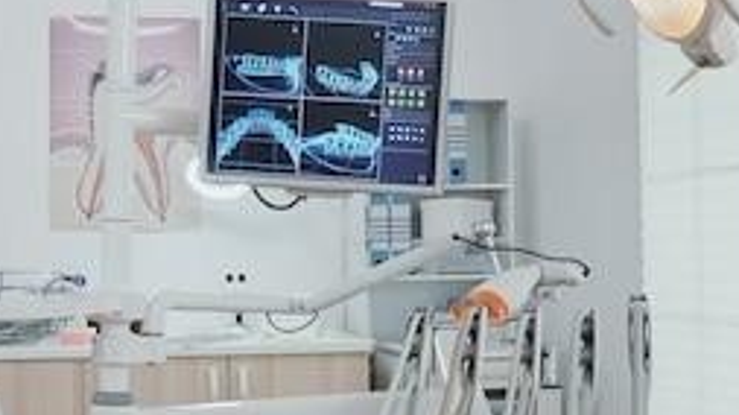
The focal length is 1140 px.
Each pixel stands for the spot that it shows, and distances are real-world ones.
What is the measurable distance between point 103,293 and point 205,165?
285mm

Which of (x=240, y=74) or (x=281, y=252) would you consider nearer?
(x=240, y=74)

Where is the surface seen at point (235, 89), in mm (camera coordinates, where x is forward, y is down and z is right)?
(1830, -192, -219)

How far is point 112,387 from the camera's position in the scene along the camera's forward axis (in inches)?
69.8

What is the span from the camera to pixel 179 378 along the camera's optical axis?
376cm

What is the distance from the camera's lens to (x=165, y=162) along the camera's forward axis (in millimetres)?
4248

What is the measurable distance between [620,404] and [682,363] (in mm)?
418

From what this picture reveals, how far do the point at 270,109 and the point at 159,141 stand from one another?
252 centimetres

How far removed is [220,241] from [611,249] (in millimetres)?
1404

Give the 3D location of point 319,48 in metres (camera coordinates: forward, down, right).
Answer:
(1.85, -0.26, -0.08)

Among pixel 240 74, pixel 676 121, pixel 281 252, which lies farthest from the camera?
pixel 281 252

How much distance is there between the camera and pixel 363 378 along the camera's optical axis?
395cm

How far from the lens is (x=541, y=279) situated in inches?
62.1

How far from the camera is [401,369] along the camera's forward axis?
1539 mm

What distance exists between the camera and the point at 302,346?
388 cm

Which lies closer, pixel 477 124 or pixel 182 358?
pixel 182 358

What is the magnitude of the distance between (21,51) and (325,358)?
160 centimetres

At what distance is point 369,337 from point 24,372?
1266 mm

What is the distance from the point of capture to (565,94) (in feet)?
14.2

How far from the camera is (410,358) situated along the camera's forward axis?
159 cm

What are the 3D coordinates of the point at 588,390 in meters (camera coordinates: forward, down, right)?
(1.45, 0.22, 0.26)

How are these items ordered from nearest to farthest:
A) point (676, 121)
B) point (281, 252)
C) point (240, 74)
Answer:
point (240, 74) < point (676, 121) < point (281, 252)
